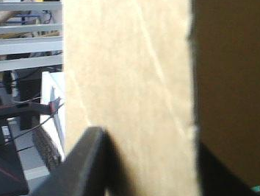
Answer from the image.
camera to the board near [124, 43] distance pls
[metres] approx. 0.092 m
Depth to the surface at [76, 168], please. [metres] approx. 0.091 m
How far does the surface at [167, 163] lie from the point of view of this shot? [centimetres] approx. 8.1 cm
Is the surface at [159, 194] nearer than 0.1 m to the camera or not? yep
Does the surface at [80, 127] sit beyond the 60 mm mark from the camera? yep
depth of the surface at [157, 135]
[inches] approx. 3.3 in
